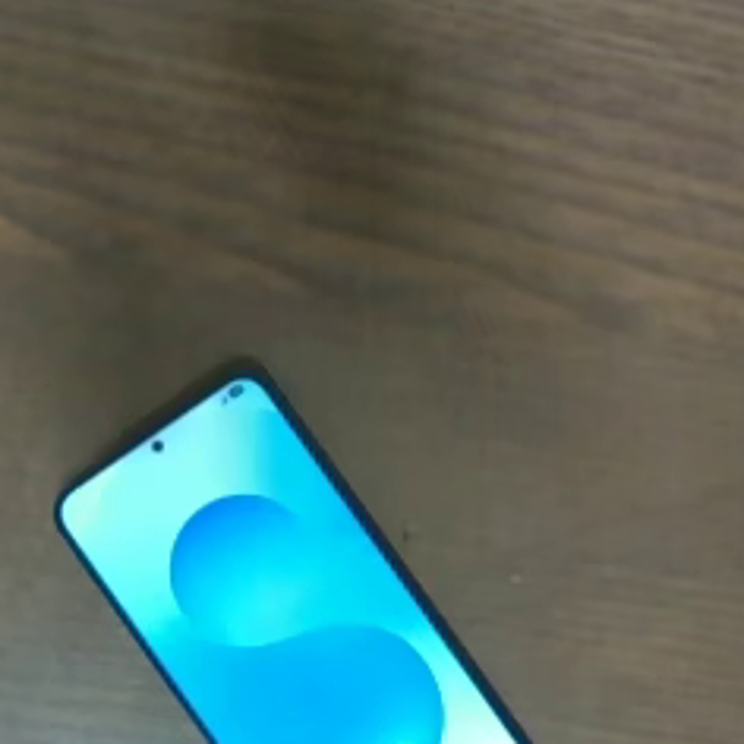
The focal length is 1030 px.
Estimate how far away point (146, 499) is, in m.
0.300
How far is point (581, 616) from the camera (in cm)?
31.5
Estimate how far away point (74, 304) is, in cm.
31.2
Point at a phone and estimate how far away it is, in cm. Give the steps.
Position in the image: (304, 651)
Endpoints: (197, 720), (405, 572)
Span in pixels = √((405 − 197)² + (720 − 572)²) = 255 px
Actual span ≈ 7.4 cm
Depth = focal length × actual span / span in pixels = 1030 × 7.4 / 255 = 29.9 cm
